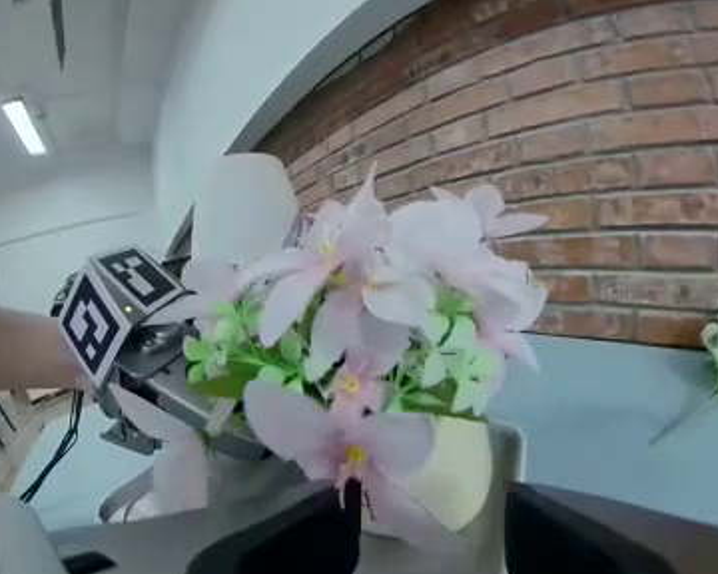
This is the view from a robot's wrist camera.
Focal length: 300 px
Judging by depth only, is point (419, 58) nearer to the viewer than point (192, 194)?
yep
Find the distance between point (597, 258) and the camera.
about 35.2 cm
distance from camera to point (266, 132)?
about 103.3 cm
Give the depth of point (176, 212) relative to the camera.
about 249.7 cm
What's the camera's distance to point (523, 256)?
about 45.0 cm
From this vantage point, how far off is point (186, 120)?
about 174.1 cm
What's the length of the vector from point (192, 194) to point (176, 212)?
about 89.3 cm
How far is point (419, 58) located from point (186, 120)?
about 177.5 cm
